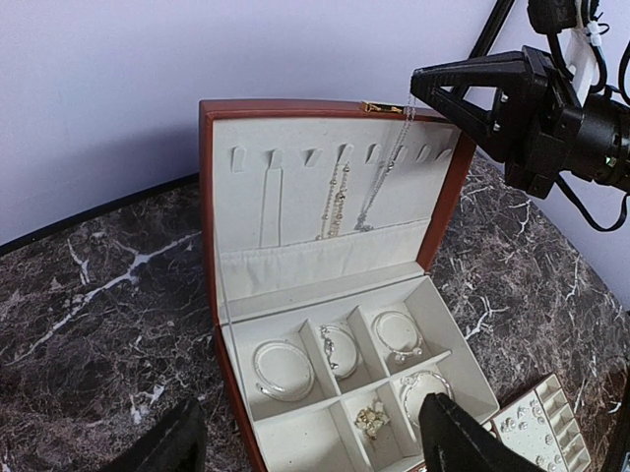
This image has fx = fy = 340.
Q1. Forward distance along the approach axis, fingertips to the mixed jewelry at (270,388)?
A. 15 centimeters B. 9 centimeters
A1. A

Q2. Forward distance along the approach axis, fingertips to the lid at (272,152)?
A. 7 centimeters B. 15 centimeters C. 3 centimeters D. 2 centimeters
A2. B

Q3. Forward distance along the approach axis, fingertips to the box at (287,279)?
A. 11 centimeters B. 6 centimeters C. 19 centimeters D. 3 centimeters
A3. C

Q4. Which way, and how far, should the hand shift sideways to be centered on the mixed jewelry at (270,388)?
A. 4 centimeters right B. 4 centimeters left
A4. B

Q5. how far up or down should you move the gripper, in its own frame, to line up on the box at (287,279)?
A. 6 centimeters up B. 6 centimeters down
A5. B

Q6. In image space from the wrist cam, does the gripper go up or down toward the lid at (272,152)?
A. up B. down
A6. A

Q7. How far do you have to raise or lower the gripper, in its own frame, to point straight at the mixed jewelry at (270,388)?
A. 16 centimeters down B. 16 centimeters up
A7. A

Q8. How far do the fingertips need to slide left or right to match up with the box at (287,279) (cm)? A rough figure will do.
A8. 2 centimeters left

